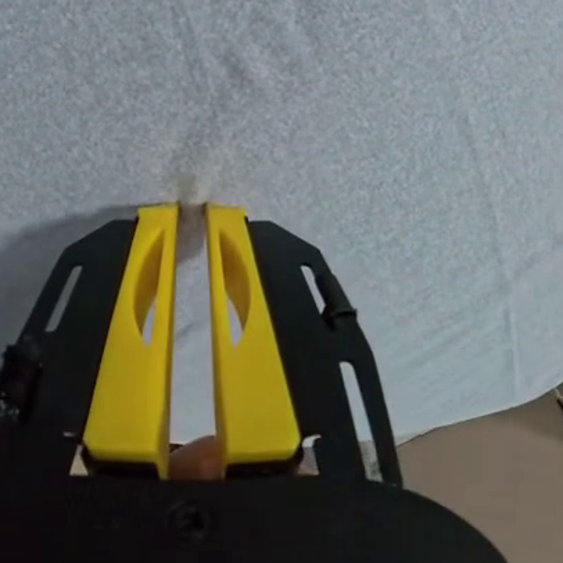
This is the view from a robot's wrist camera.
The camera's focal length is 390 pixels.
- the spot at (522,255)/the spot at (100,117) closer to camera: the spot at (100,117)
- the spot at (162,169)/the spot at (124,68) closer to camera: the spot at (124,68)
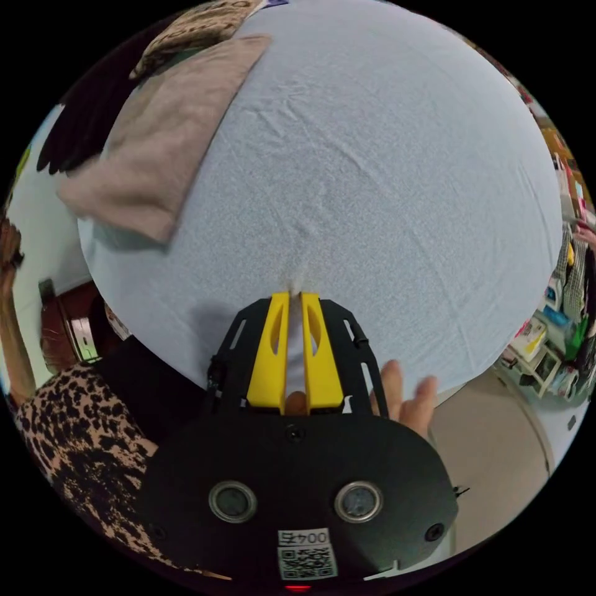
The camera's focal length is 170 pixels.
- the spot at (165,200)/the spot at (415,343) closer to camera: the spot at (165,200)
- the spot at (218,257)/the spot at (386,190) closer to camera: the spot at (386,190)
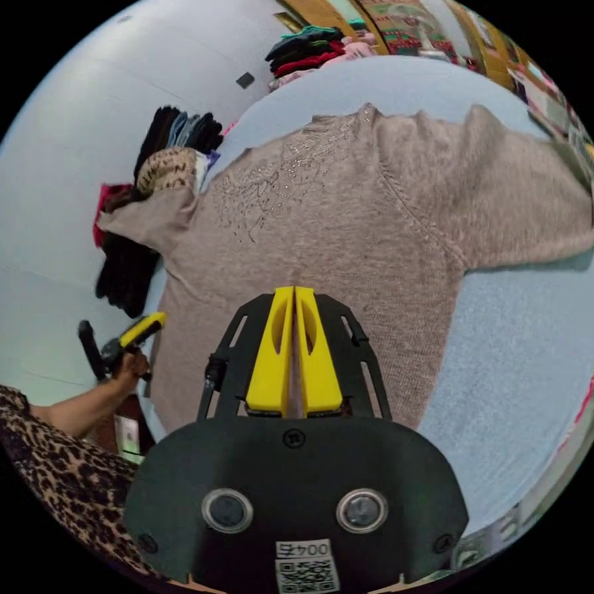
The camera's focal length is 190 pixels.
- the spot at (293,139)/the spot at (422,219) closer to camera: the spot at (422,219)
- the spot at (429,191)/the spot at (287,265) closer to camera: the spot at (429,191)
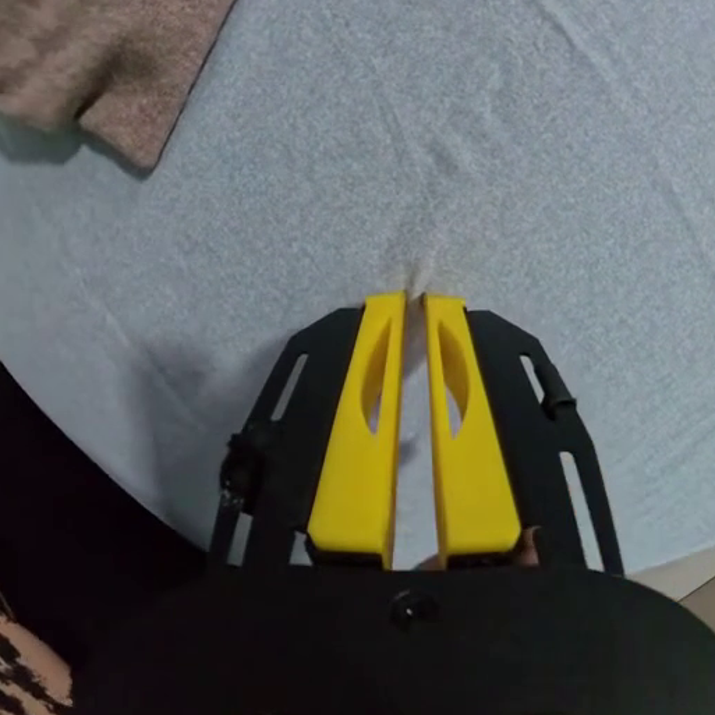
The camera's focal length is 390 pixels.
- the spot at (271,165)/the spot at (462,53) closer to camera: the spot at (462,53)
